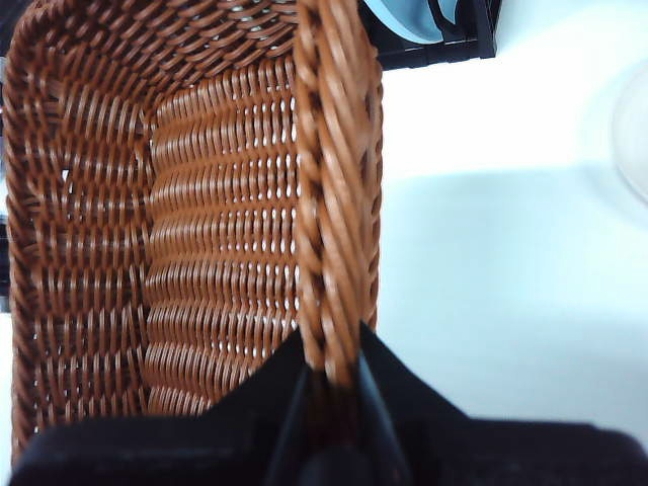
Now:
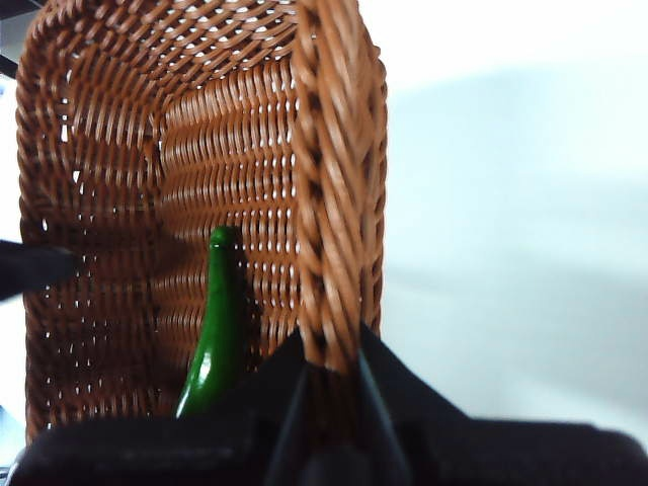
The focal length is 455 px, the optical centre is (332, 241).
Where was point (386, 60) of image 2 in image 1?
hidden
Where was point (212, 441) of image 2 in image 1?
on the gripper
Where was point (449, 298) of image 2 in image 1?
hidden
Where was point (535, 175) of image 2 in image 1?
[405, 258]
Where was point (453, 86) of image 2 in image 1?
hidden
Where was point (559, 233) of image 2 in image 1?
[420, 295]
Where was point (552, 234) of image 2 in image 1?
[416, 296]
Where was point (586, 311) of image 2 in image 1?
[438, 345]
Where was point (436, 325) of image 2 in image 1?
hidden
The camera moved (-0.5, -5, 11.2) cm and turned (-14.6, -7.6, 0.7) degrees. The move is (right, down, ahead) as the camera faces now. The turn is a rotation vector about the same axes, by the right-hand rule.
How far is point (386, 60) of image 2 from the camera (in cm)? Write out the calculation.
Same point in image 1: hidden, so can't triangulate
Depth ≈ 37.2 cm
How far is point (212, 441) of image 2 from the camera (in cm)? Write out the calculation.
Same point in image 1: it moves with the camera, so can't triangulate
Depth ≈ 5.5 cm
